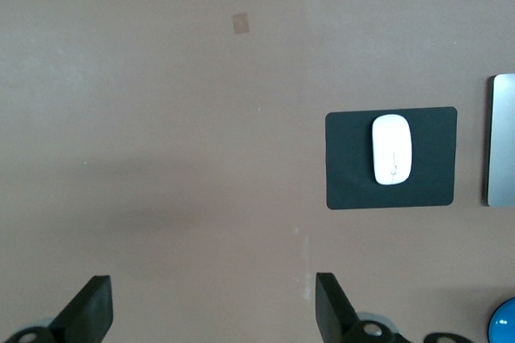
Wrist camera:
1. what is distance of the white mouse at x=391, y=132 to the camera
20.9in
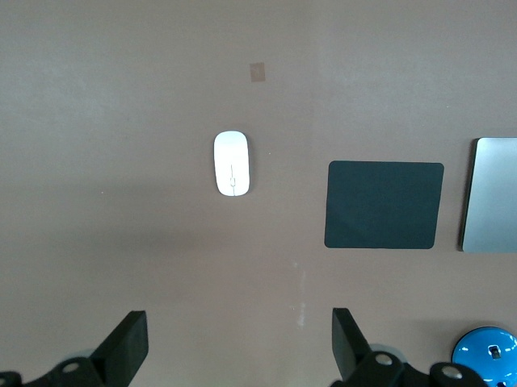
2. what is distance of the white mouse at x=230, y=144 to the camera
20.7in
